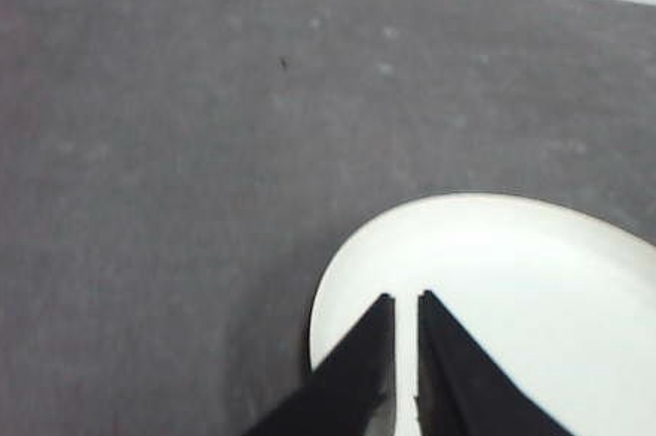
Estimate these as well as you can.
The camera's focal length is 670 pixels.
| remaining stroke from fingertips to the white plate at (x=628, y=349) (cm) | 15.1 |
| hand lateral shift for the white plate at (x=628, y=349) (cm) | right by 9.9 |
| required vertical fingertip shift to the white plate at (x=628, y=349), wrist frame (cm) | down by 12.2 |
